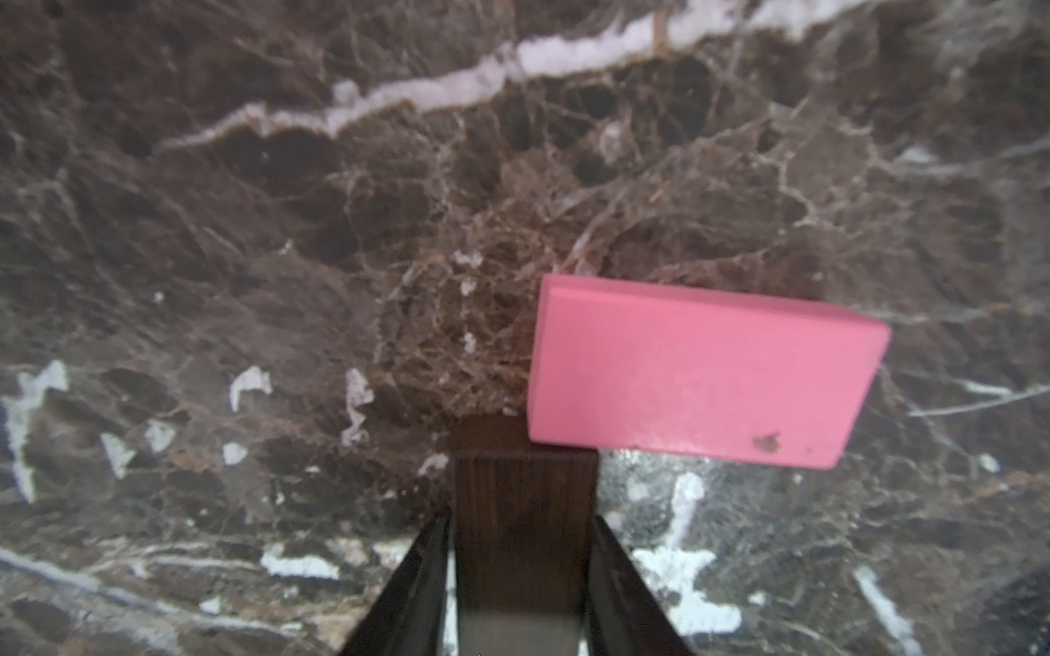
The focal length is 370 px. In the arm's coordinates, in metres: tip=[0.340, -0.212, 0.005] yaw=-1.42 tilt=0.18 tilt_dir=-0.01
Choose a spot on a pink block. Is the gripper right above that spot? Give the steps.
Pink block: at (672, 370)
Going straight down, the gripper lands at: (514, 534)
Offset right in the picture ≈ 0.028 m
Offset up in the picture ≈ 0.050 m
Picture right, in the arm's axes = (cos(yaw), sin(yaw)) = (cos(-1.42), sin(-1.42)) = (0.150, -0.989)
Picture up, in the arm's axes = (-sin(yaw), cos(yaw)) = (0.989, 0.150)
Move = offset right × picture right + offset up × picture up = 0.028 × (0.150, -0.989) + 0.050 × (0.989, 0.150) = (0.054, -0.020) m
New position = tip + move = (0.340, -0.212) + (0.054, -0.020) = (0.394, -0.232) m
Length of the move = √(0.054² + (-0.020)²) = 0.058 m
Lined up (within 0.02 m)? 0.058 ≥ 0.02, so no
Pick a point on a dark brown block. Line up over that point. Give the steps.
Dark brown block: at (523, 486)
Going straight down, the gripper lands at: (514, 534)
Offset right in the picture ≈ 0.001 m
Offset up in the picture ≈ 0.026 m
Picture right, in the arm's axes = (cos(yaw), sin(yaw)) = (cos(-1.42), sin(-1.42)) = (0.150, -0.989)
Picture up, in the arm's axes = (-sin(yaw), cos(yaw)) = (0.989, 0.150)
Move = offset right × picture right + offset up × picture up = 0.001 × (0.150, -0.989) + 0.026 × (0.989, 0.150) = (0.026, 0.003) m
New position = tip + move = (0.340, -0.212) + (0.026, 0.003) = (0.366, -0.209) m
Length of the move = √(0.026² + 0.003²) = 0.026 m
Lined up before moving (within 0.02 m)? 0.026 ≥ 0.02, so no
